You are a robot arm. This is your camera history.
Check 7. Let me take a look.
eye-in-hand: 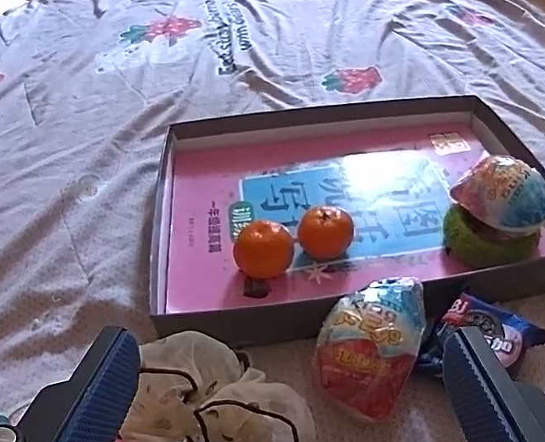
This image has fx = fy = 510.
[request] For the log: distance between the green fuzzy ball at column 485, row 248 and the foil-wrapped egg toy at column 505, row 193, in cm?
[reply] about 4.0 cm
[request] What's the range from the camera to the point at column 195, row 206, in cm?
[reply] about 41.9 cm
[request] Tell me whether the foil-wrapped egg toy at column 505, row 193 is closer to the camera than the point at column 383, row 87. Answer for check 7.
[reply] yes
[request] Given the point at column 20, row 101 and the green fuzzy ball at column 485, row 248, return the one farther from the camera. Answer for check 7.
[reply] the point at column 20, row 101
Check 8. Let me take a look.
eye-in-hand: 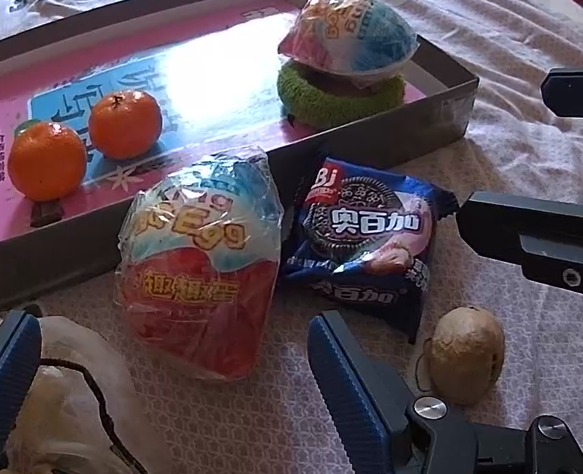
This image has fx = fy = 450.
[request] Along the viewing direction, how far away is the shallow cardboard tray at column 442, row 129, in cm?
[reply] about 23.5 cm
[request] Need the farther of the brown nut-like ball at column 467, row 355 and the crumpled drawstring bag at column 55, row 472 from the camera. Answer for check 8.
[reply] the brown nut-like ball
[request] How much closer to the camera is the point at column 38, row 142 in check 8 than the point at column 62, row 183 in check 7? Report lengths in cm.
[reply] 25.8 cm
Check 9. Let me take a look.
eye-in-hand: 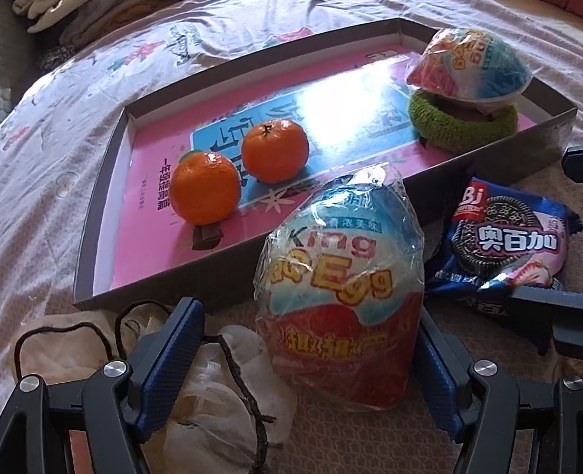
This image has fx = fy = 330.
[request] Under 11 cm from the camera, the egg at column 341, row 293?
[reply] yes
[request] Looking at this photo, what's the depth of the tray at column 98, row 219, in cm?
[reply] about 17.9 cm
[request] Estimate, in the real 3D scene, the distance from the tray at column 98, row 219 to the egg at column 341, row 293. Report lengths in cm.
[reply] about 16.4 cm
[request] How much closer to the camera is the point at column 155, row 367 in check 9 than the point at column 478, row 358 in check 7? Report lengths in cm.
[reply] 2.3 cm
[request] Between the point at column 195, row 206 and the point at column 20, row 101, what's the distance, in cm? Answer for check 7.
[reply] about 31.8 cm
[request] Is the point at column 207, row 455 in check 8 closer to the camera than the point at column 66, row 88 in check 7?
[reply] yes
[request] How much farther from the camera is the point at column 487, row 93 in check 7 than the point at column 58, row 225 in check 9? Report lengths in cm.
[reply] 32.2 cm
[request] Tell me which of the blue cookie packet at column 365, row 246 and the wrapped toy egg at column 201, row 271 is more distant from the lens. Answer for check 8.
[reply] the blue cookie packet
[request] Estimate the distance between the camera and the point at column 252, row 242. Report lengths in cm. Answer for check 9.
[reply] about 12.5 cm
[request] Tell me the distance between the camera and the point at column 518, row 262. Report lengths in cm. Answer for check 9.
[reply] about 9.8 cm
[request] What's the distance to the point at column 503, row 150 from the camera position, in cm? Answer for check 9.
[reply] about 13.2 cm
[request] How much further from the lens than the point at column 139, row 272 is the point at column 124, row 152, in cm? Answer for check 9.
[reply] about 7.6 cm
